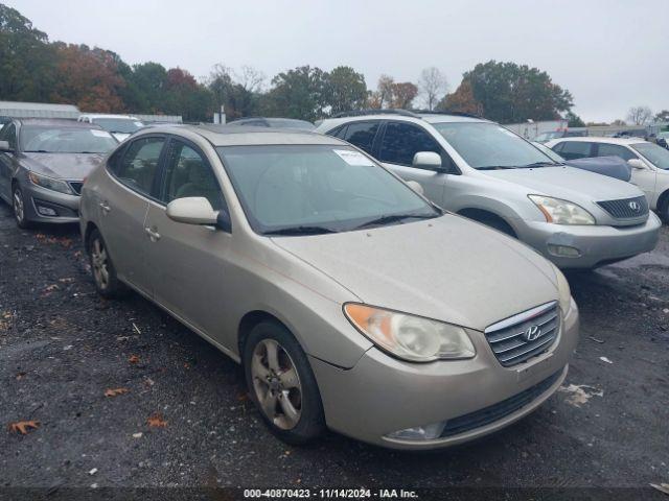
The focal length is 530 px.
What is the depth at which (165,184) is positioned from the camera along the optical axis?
3.96m

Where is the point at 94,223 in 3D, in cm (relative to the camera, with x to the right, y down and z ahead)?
(-223, -25, 493)

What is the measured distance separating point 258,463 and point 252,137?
2.31m

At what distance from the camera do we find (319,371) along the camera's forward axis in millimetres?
2580

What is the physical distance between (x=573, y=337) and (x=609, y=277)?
359cm

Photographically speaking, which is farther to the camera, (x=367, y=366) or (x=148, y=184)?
(x=148, y=184)

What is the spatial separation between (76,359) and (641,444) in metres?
3.76

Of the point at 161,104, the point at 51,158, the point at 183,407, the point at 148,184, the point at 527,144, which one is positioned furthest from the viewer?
the point at 161,104

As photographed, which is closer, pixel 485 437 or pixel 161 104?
pixel 485 437

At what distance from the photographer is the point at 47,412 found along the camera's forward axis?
3229mm

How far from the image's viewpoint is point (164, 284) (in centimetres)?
386

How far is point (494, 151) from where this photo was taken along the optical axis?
596cm

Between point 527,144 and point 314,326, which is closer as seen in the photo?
point 314,326

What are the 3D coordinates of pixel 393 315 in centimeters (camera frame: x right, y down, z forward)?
(28, 31, 248)

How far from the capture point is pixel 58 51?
58375 mm

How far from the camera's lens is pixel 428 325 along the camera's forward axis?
2480mm

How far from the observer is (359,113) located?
23.8 ft

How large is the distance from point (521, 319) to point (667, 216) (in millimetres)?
9129

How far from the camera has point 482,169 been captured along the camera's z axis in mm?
5539

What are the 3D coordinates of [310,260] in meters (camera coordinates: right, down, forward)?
(-0.12, 0.05, 2.81)

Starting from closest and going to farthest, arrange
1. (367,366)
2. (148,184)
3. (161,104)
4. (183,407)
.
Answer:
(367,366) < (183,407) < (148,184) < (161,104)

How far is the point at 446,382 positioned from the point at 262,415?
121 cm

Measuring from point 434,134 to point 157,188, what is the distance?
3.23m
